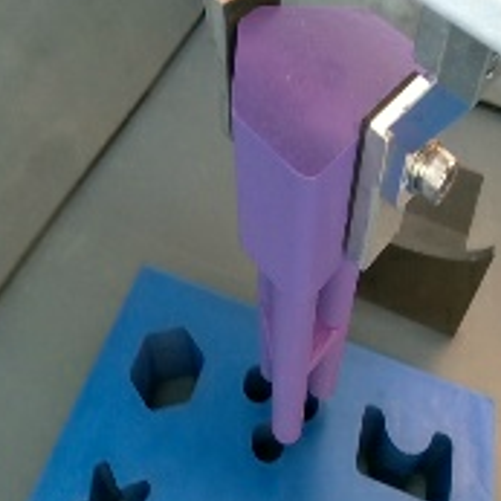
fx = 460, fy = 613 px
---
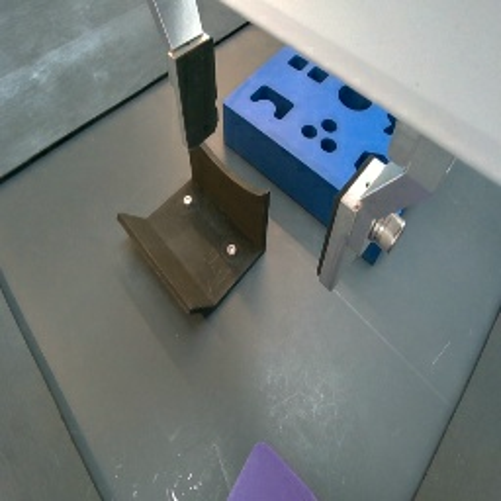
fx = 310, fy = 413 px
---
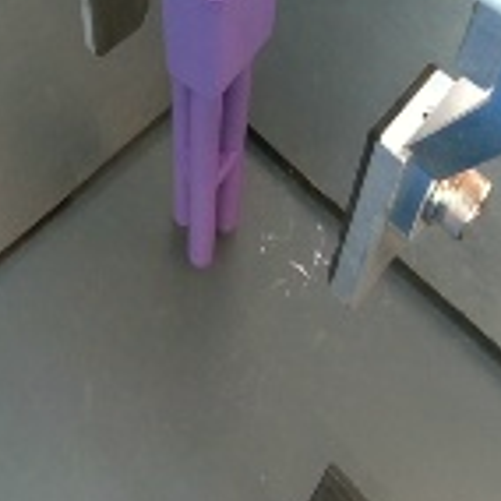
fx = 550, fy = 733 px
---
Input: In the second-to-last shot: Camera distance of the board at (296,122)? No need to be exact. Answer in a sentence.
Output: It's roughly 36 centimeters from the lens.
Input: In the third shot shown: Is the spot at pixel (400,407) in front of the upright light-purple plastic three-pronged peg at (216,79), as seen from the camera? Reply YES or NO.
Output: NO
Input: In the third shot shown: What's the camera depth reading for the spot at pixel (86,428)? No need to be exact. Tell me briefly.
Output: Somewhere near 29 centimeters.
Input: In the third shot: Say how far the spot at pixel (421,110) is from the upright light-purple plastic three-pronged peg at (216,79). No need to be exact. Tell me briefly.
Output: Roughly 14 centimeters in a straight line.
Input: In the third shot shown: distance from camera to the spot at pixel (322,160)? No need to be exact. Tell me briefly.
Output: Close to 36 centimeters.
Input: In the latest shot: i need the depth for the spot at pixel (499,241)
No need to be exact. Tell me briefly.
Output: Close to 32 centimeters.
